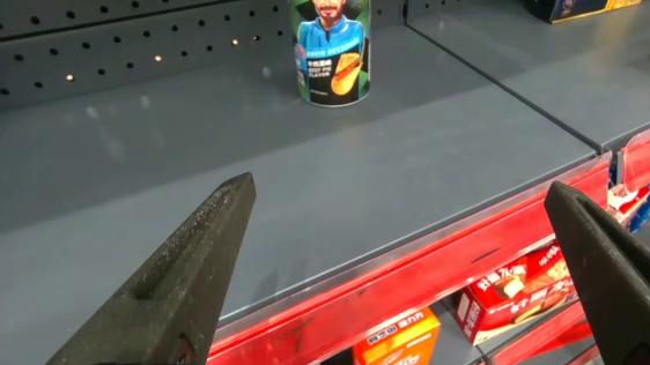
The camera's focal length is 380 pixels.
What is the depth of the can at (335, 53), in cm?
32.4
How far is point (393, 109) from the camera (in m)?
0.338
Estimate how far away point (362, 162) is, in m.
0.289
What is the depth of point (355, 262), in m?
0.225
